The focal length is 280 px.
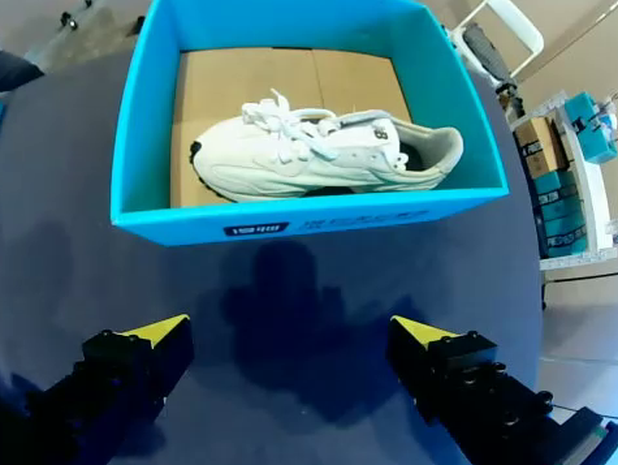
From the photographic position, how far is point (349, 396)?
0.310 meters

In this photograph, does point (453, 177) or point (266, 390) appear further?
point (453, 177)

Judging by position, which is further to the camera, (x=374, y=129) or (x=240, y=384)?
(x=240, y=384)

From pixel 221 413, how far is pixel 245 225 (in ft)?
0.787

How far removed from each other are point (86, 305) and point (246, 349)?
0.213 meters

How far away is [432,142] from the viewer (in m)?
0.280

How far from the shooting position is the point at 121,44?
1.046m

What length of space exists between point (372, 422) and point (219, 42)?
0.592m

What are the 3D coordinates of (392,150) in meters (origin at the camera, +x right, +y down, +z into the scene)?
(0.078, -0.075, 0.240)

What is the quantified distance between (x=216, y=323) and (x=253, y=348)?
0.051 m

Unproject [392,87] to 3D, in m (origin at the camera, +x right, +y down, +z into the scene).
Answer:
(0.141, -0.235, 0.392)

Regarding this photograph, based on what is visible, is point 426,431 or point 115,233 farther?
point 426,431

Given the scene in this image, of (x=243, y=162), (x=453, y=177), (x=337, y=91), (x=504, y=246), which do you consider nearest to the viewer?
(x=243, y=162)

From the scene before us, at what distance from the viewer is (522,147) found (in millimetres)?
1065

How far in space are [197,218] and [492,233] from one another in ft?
1.505

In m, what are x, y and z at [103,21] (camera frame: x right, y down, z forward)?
(-1.368, -1.423, 1.024)

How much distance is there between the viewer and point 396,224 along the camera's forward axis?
0.357 m

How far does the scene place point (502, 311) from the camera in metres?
0.388

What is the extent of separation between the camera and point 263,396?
0.942ft

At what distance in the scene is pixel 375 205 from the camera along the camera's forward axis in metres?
0.203

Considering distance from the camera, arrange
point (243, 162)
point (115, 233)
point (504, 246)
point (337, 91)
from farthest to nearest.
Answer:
point (504, 246), point (337, 91), point (115, 233), point (243, 162)

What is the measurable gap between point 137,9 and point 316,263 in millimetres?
1745

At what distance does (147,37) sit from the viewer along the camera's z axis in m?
0.180
